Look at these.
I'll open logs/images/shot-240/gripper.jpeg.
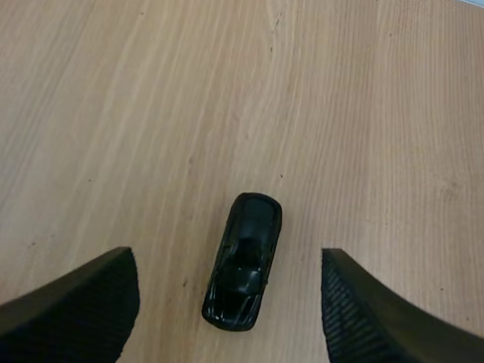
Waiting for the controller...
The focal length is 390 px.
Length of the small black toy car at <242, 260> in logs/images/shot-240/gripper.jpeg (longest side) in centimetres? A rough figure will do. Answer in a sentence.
Judging from the image, the small black toy car at <242, 260> in logs/images/shot-240/gripper.jpeg is about 7 cm long.
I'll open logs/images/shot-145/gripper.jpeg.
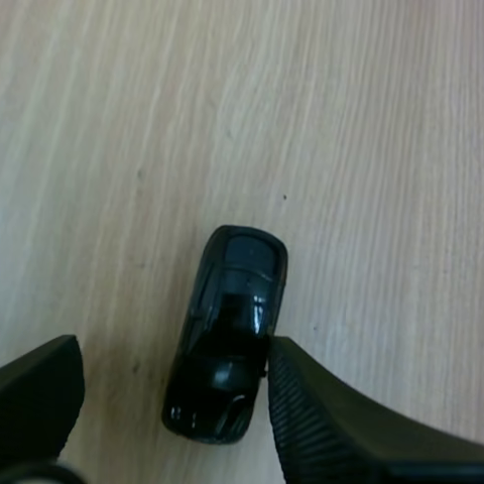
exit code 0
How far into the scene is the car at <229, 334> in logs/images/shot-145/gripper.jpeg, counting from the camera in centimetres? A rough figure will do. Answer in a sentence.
The car at <229, 334> in logs/images/shot-145/gripper.jpeg sits 11 cm from the camera.
